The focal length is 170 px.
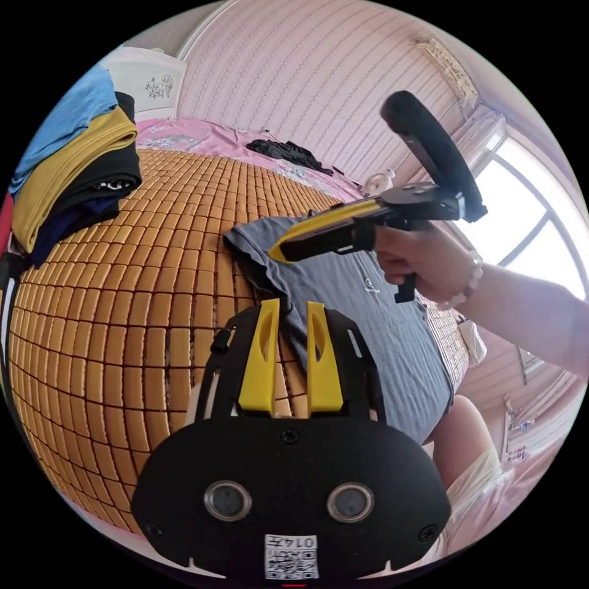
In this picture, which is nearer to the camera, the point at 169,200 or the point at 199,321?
the point at 199,321

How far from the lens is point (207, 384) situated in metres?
0.065

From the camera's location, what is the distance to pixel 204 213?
0.287m

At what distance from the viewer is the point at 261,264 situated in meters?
0.260

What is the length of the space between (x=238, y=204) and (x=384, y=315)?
43.0 cm

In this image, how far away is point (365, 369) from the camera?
0.243 feet

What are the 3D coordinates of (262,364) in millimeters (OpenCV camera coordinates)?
(-16, 29, 75)

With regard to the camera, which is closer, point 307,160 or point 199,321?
point 199,321

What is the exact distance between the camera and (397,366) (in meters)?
0.308

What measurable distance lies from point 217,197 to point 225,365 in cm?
40.1

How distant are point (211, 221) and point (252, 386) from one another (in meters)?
0.320

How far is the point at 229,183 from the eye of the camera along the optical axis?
398mm

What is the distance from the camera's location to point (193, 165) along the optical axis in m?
0.385

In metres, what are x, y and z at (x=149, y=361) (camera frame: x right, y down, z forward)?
(-0.154, 0.064, 0.135)

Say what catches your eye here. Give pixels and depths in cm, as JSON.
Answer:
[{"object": "gray short sleeve", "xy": [374, 325], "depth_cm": 33.9}]

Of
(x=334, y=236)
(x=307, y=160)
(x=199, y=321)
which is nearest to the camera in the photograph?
(x=334, y=236)

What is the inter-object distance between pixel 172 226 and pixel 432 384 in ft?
2.231

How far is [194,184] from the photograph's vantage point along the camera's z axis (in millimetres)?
327
